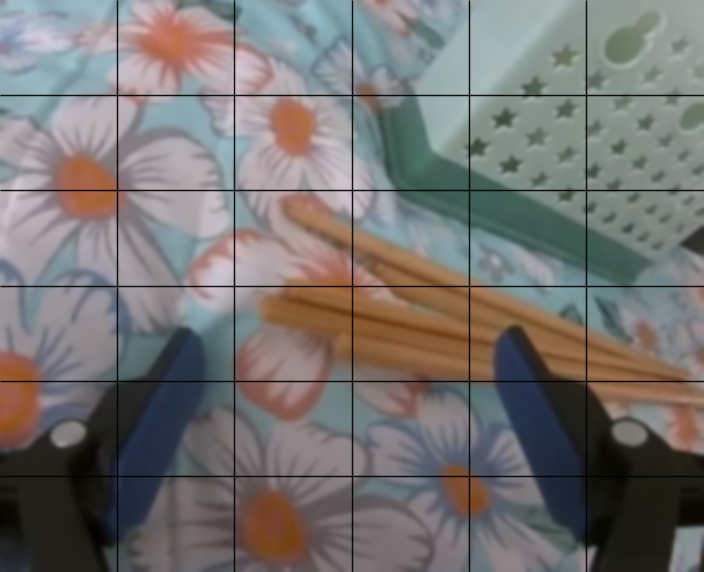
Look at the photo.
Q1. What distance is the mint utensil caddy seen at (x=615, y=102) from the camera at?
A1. In this image, the depth of the mint utensil caddy seen at (x=615, y=102) is roughly 0.157 m.

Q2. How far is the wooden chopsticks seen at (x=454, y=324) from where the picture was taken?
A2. Along the camera's viewing axis, the wooden chopsticks seen at (x=454, y=324) are 0.148 m out.

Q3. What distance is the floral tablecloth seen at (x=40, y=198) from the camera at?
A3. The image puts the floral tablecloth seen at (x=40, y=198) at a depth of 0.097 m.

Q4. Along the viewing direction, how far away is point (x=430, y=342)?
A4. The distance from the camera to point (x=430, y=342) is 0.142 m.

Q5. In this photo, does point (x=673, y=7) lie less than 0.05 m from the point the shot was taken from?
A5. No

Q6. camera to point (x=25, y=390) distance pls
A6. The scene depth at point (x=25, y=390) is 0.082 m.

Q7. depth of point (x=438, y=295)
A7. The range from the camera to point (x=438, y=295) is 0.160 m.

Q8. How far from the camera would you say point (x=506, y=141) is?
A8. The z-distance from the camera to point (x=506, y=141) is 0.173 m.

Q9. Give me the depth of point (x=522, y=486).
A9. From the viewpoint of this photo, point (x=522, y=486) is 0.139 m away.

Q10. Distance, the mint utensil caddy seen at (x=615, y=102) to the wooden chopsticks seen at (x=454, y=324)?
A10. A string stretched from the mint utensil caddy seen at (x=615, y=102) to the wooden chopsticks seen at (x=454, y=324) would measure 0.103 m.

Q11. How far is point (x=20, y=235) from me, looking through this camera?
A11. The range from the camera to point (x=20, y=235) is 0.092 m.

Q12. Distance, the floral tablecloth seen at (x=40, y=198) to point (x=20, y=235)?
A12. distance from the floral tablecloth seen at (x=40, y=198) to point (x=20, y=235) is roughly 0.010 m

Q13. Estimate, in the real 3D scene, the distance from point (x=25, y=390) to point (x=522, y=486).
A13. As the crow flies, point (x=25, y=390) to point (x=522, y=486) is 0.135 m.

